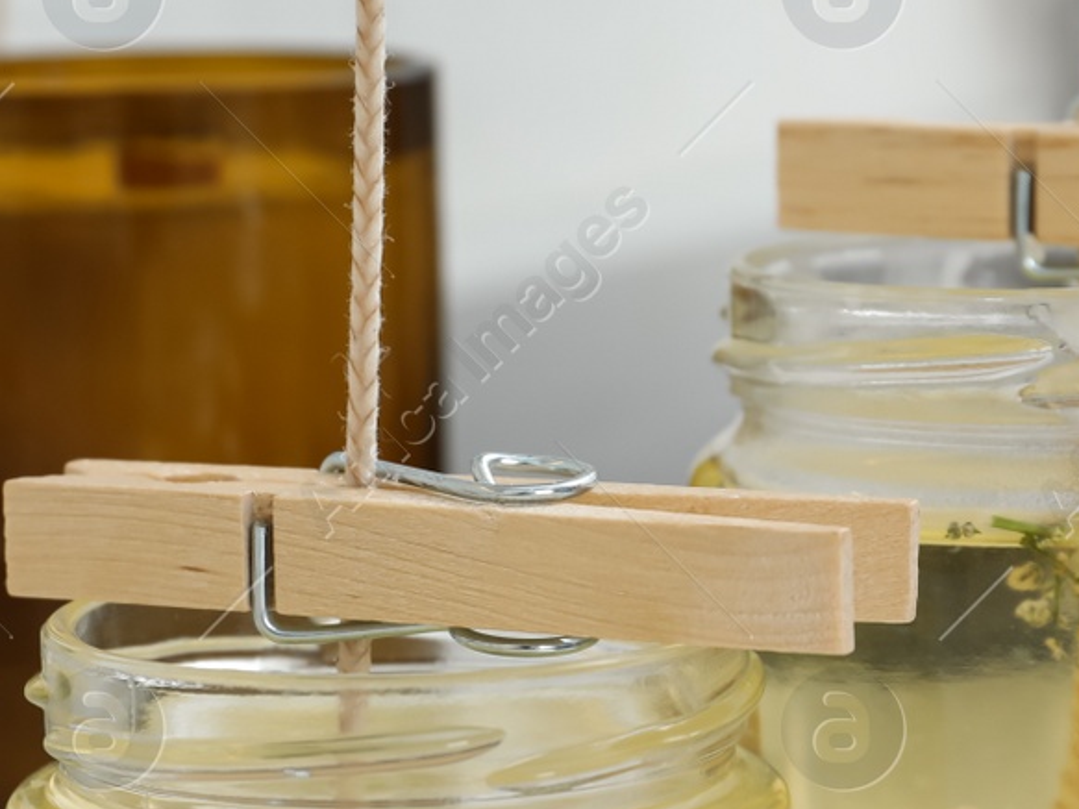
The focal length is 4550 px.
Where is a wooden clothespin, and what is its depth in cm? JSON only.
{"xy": [467, 556], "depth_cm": 37.3}
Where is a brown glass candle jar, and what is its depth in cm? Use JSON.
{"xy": [97, 336], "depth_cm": 45.9}
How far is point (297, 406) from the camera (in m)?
0.47
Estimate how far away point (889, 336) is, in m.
0.41
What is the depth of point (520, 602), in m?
0.37
